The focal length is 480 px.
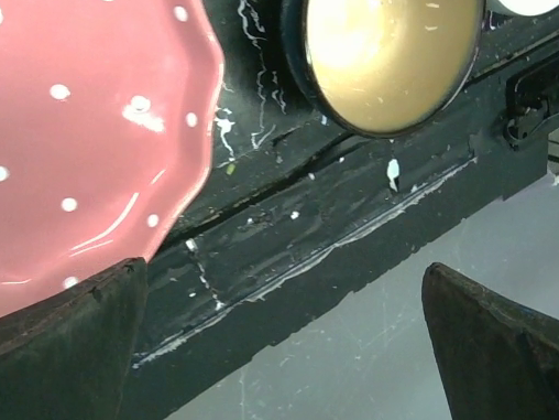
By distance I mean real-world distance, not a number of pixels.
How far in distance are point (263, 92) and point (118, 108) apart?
108 millimetres

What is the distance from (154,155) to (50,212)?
0.052 m

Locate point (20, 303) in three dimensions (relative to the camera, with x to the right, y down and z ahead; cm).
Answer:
(-11.2, 4.0, 20.6)

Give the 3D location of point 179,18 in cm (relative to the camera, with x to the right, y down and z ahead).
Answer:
(-4.3, -8.4, 20.9)

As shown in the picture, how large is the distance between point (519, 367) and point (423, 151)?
316 millimetres

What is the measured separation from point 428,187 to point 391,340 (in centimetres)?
15.0

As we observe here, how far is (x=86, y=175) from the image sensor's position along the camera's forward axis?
21.5 centimetres

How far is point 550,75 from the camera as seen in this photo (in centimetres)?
41.2

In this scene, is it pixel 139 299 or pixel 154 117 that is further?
pixel 154 117

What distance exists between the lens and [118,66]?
0.209 meters

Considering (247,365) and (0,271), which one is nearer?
(0,271)

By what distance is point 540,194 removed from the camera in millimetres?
479

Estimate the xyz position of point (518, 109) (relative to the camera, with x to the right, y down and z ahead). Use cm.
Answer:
(20.9, -8.7, 40.9)

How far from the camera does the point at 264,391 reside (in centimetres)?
38.7

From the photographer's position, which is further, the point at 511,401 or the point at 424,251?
the point at 424,251

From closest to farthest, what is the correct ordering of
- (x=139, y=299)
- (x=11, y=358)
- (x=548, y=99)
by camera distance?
1. (x=11, y=358)
2. (x=139, y=299)
3. (x=548, y=99)

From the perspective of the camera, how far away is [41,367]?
89 millimetres

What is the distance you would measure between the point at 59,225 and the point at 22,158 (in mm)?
33

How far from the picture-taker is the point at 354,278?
0.390 metres

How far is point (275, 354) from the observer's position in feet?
1.238

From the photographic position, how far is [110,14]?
20.1 centimetres

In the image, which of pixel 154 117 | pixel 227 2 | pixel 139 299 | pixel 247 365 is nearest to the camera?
pixel 139 299

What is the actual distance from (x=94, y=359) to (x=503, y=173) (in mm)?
418
